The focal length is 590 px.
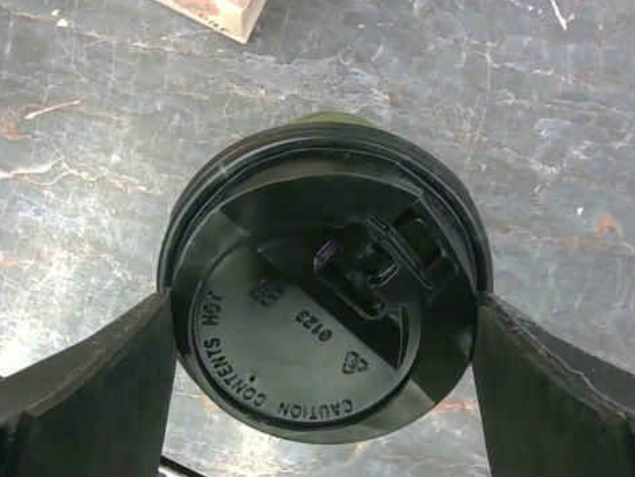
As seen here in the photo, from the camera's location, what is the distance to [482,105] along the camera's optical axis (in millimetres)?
383

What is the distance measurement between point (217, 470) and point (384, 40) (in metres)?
0.294

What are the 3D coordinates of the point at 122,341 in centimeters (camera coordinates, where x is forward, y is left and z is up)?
(10.8, 3.5, -1.9)

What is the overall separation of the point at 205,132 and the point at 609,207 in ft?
0.893

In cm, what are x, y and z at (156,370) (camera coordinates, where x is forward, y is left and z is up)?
(12.5, 3.4, -2.8)

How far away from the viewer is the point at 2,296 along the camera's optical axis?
0.361 meters

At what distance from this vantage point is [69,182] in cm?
36.3

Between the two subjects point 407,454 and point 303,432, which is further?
point 407,454

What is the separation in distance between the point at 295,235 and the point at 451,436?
295 millimetres

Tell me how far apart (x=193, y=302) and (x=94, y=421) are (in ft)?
0.164

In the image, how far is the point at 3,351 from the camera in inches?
14.20

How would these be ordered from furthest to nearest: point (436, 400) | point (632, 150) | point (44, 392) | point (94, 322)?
point (632, 150) > point (94, 322) > point (436, 400) > point (44, 392)

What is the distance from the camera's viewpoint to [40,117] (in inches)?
14.24

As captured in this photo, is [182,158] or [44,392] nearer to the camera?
[44,392]

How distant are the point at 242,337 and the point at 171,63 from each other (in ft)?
0.888

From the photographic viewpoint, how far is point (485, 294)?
0.139 meters

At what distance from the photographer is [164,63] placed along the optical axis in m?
0.367

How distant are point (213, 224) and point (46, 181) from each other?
0.270 metres

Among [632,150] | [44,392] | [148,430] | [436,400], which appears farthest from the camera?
[632,150]

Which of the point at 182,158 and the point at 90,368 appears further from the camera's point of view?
the point at 182,158

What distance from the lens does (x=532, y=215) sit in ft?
1.266

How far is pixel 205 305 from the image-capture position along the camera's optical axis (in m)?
0.141

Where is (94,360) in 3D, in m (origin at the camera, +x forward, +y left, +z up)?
(0.098, 0.037, -0.020)
